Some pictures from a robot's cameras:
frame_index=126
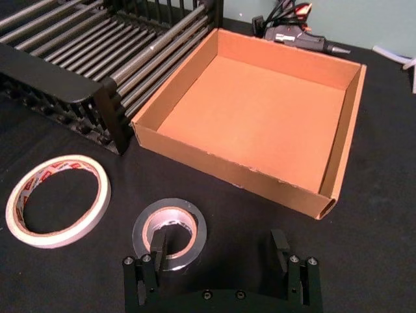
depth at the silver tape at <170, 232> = 23cm.
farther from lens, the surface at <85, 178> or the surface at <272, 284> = The surface at <85, 178>.
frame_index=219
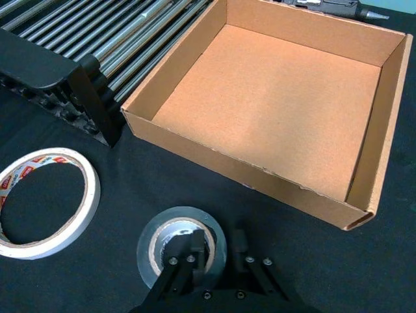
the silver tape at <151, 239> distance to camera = 18cm.
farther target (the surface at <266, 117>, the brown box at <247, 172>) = The surface at <266, 117>.
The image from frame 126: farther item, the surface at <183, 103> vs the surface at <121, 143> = The surface at <183, 103>.
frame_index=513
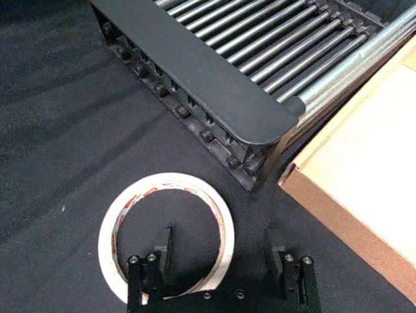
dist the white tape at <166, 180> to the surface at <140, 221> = 4cm.
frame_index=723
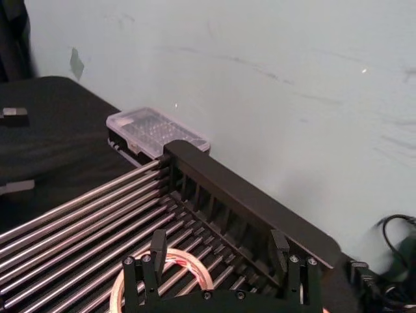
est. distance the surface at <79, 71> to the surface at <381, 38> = 64cm.
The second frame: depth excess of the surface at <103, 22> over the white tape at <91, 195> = 12cm.
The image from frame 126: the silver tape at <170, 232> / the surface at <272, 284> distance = 9cm.
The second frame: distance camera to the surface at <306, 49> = 30cm.
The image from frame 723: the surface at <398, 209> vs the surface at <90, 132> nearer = The surface at <398, 209>.
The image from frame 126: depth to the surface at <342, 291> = 20cm.
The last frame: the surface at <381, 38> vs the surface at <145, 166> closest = The surface at <381, 38>.
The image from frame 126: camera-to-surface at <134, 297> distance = 14cm.
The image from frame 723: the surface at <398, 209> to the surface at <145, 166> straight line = 27cm.
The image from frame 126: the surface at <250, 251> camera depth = 22cm.
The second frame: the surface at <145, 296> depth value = 17cm.
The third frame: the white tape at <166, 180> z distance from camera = 19cm.
